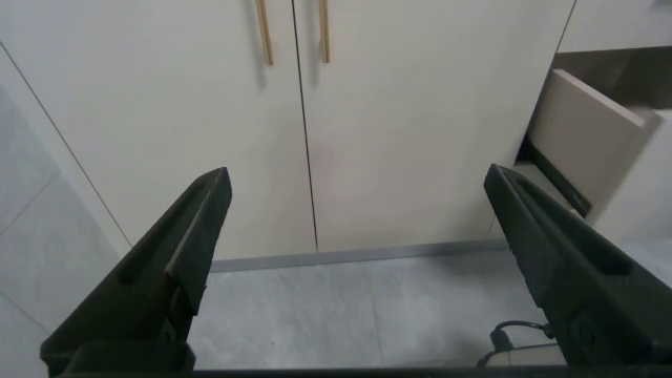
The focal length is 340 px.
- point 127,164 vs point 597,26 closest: point 597,26
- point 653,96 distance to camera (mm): 592
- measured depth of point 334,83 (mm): 537
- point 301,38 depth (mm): 489
